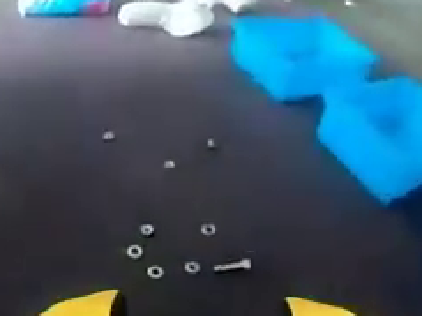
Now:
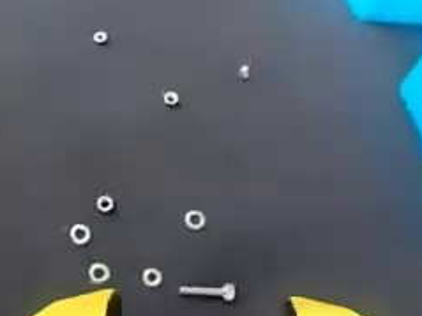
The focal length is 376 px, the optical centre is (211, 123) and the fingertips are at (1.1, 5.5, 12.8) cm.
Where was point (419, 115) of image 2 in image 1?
[336, 147]
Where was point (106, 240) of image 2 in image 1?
[153, 252]
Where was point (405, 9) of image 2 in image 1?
[309, 85]
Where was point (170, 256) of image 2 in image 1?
[200, 252]
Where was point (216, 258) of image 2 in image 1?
[230, 250]
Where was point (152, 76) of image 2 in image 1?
[150, 155]
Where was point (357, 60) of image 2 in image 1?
[284, 126]
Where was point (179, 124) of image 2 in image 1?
[180, 180]
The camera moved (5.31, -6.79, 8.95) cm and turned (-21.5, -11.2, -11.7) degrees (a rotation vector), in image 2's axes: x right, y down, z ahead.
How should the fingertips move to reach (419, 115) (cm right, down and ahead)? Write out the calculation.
Match in image 1: (336, 147)
Lens distortion: significant, but it mostly cancels in the depth
With the camera's turn undone = (336, 147) rotated by (21.5, 11.2, 11.7) degrees = (438, 35)
Shift in y = 35 - 115 = -80 px
Pixels from centre = 35 - 123 = -88 px
Depth = (focal length * move down - pixels from centre * move ahead) / shift = (376 * (-6.79) - (-88) * 8.95) / (-80) = (-2553.04 - (-787.6)) / (-80) = -1765.44 / (-80) = 22.1 cm
Right of the camera ≈ 13.7 cm
Down from the camera ≈ -0.5 cm
From the fingertips = (right, down, depth) - fingertips = (13.7, -0.5, 22.1) - (1.1, 5.5, 12.8) = (12.6, -6.0, 9.3) cm
Between the fingers? no
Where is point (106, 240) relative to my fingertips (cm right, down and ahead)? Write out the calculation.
Match in image 1: (153, 252)
Lens distortion: significant, but it mostly cancels in the depth
With the camera's turn undone = (153, 252) rotated by (21.5, 11.2, 11.7) degrees = (219, 100)
Shift in y = 100 - 240 = -140 px
Pixels from centre = 100 - 123 = -23 px
Depth = (focal length * move down - pixels from centre * move ahead) / shift = (376 * (-6.79) - (-23) * 8.95) / (-140) = (-2553.04 - (-205.85)) / (-140) = -2347.19 / (-140) = 16.8 cm
Right of the camera ≈ -5.0 cm
Down from the camera ≈ 5.6 cm
From the fingertips = (right, down, depth) - fingertips = (-5.0, 5.6, 16.8) - (1.1, 5.5, 12.8) = (-6.1, 0.1, 4.0) cm
Between the fingers? no
